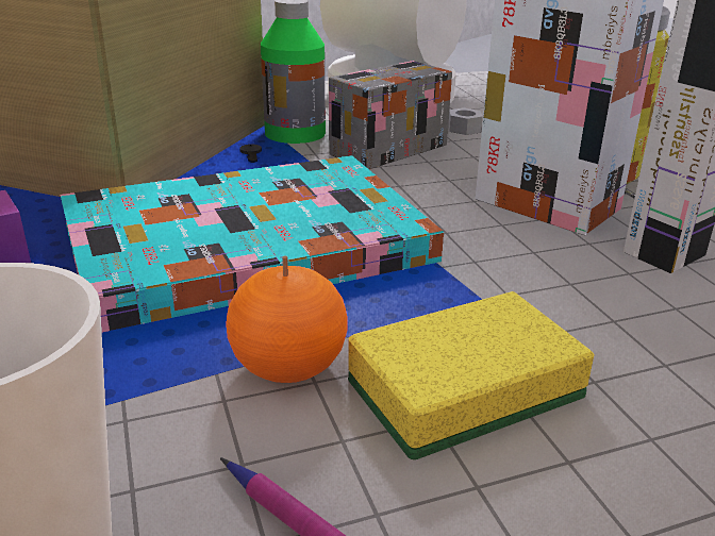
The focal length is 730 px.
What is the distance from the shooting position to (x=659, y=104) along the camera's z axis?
45.2 centimetres

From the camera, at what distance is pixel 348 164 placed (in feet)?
1.914

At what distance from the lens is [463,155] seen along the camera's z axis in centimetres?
67.2

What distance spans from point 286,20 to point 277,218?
247 mm

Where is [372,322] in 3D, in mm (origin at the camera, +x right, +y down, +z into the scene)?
(9, 32, 424)

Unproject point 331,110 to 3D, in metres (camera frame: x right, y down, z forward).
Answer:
(-0.023, -0.139, 0.644)

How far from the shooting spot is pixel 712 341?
1.346 feet

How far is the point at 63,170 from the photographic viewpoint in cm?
56.0

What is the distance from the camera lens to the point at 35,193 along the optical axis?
0.579 meters

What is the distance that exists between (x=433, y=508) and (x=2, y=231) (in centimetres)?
31.7

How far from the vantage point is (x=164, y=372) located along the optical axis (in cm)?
38.1

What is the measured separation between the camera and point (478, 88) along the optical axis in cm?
87.8

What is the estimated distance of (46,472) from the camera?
224 mm

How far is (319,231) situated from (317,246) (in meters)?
0.021

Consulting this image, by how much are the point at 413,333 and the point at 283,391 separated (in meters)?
0.071

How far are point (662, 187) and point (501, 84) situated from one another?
13.9cm

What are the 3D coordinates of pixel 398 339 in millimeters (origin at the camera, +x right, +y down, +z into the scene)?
(20, 35, 359)
